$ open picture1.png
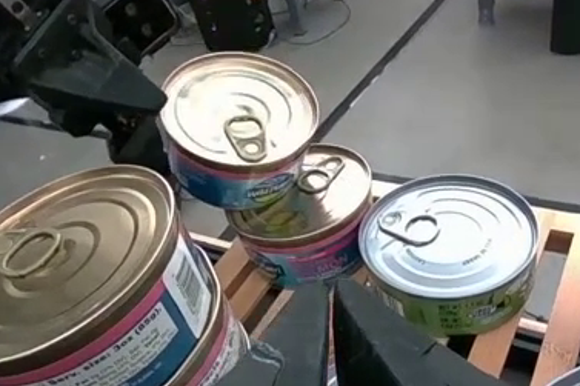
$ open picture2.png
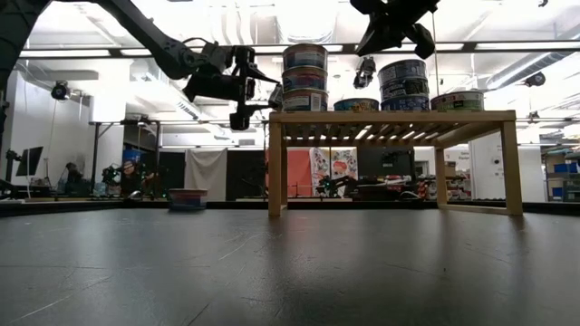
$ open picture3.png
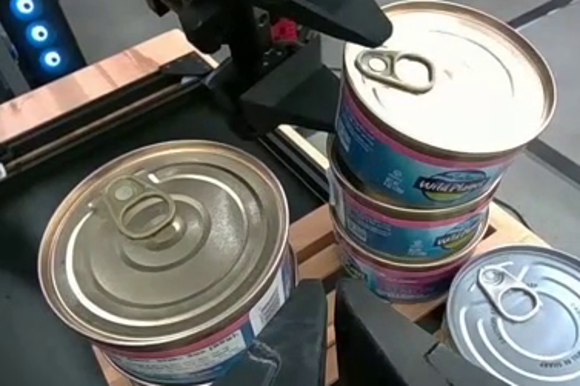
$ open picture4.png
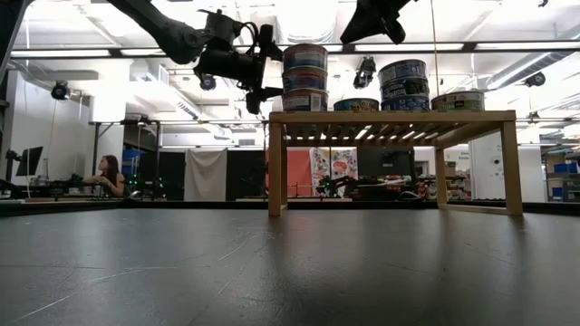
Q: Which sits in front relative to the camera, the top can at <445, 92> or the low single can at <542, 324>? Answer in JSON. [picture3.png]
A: {"answer": "top can"}
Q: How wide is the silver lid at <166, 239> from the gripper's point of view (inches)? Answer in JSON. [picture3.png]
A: {"answer_in": 3.3}
